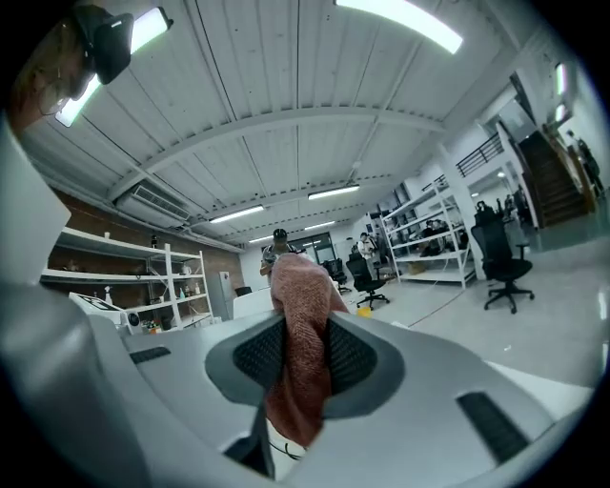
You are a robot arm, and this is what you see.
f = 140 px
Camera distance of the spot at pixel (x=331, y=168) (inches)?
108.5 in
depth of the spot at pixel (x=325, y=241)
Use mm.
4959 mm
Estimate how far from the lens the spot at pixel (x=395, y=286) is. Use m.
3.272 m
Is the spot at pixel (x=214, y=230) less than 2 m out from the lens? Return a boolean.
False
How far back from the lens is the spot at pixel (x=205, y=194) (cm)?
249.1 cm
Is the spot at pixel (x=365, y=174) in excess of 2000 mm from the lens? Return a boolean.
True
